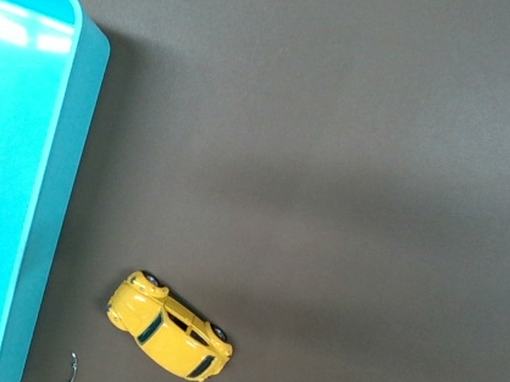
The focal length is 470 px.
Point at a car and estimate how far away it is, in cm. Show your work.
Pixel: (173, 336)
Endpoints: (117, 289), (220, 370)
Span in pixels = √((220 - 117)² + (370 - 289)²) = 131 px
Physical span ≈ 10.3 cm
Distance from the camera = focal length · physical span / span in pixels = 470 · 10.3 / 131 = 37.0 cm
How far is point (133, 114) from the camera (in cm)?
33.9
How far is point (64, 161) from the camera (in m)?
0.30
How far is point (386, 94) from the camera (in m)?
0.32
